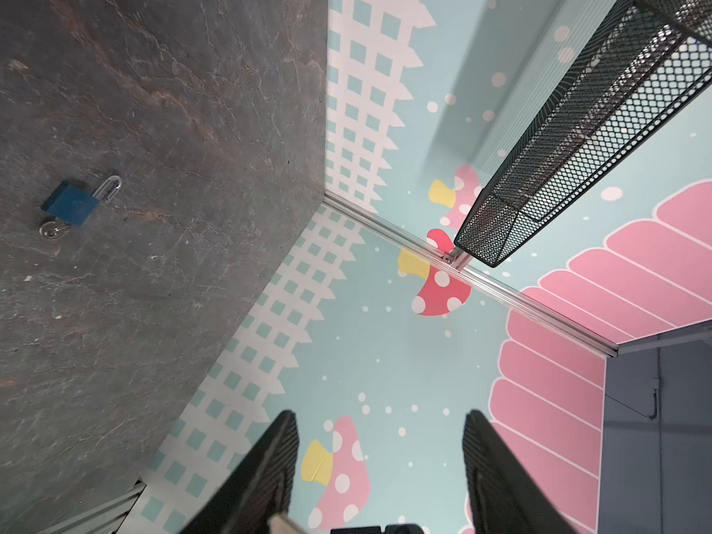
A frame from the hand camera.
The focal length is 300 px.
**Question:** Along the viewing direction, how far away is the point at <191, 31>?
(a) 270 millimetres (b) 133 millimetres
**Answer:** (a) 270 millimetres

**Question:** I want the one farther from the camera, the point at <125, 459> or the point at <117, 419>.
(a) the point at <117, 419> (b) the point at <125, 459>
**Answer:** (b) the point at <125, 459>

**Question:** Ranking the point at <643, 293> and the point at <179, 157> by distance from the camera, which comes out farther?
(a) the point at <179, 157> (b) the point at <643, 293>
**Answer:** (b) the point at <643, 293>

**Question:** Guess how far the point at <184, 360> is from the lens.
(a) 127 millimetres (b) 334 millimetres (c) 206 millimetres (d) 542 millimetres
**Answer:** (d) 542 millimetres

